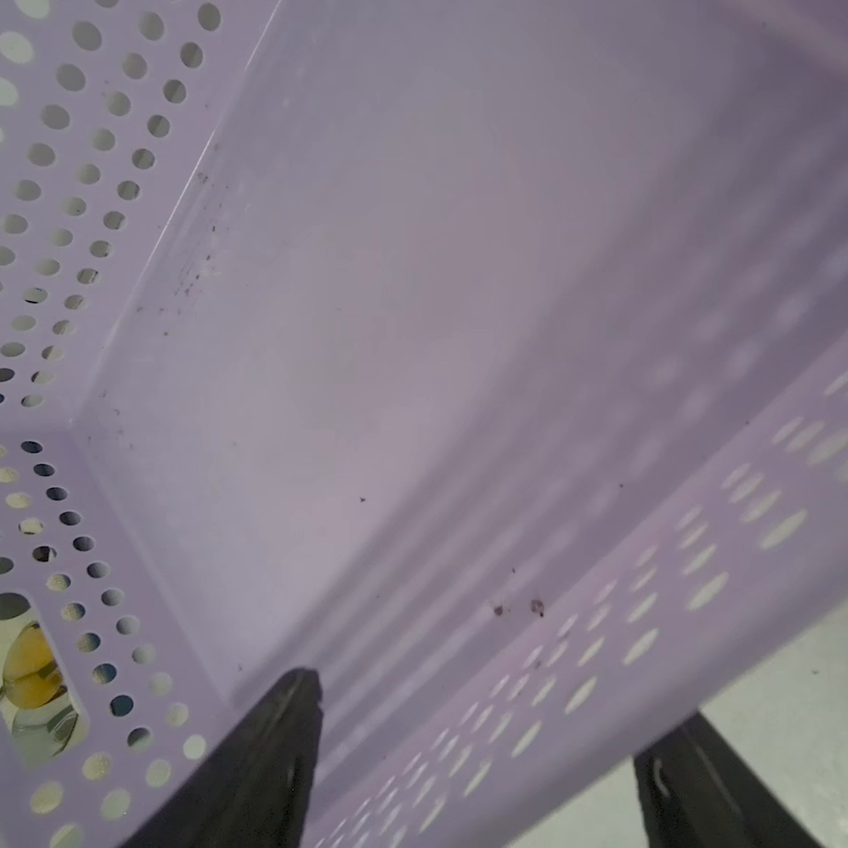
how much do we translate the arm in the plane normal to the approach direction to target the lilac basket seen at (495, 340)
Answer: Right 0.2 in and up 1.6 in
Let me know the depth of the lilac basket.
Answer: 6.3 in
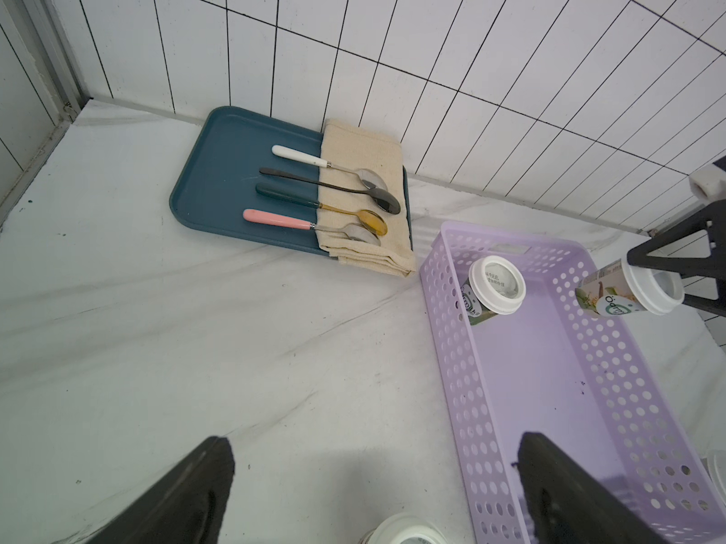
Let me know the depth of the yogurt cup seen at (494, 286).
Answer: 14.7 in
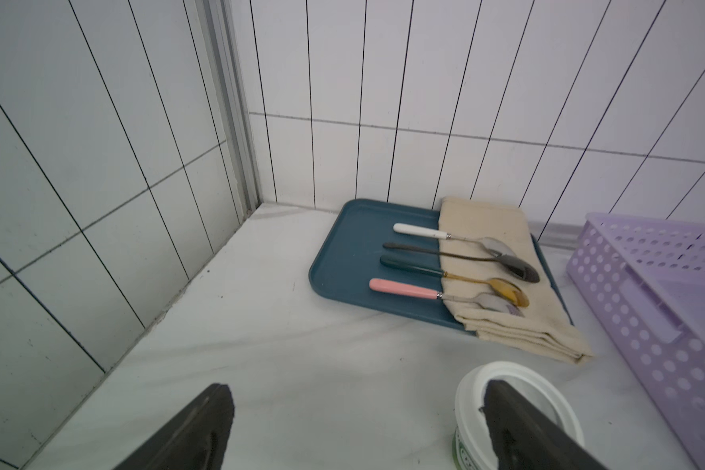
Let me know the depth of the beige cloth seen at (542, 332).
Answer: 10.0 in
